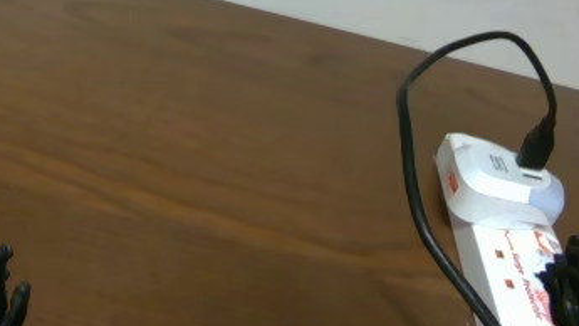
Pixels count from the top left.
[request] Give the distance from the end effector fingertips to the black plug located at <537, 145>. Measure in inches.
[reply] ~11.4 inches
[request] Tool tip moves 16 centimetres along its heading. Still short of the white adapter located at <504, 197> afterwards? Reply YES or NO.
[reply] YES
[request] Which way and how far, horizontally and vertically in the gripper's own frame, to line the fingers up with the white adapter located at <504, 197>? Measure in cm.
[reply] 13.9 centimetres to the right, 11.9 centimetres down
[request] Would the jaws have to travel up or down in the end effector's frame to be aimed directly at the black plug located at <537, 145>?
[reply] down
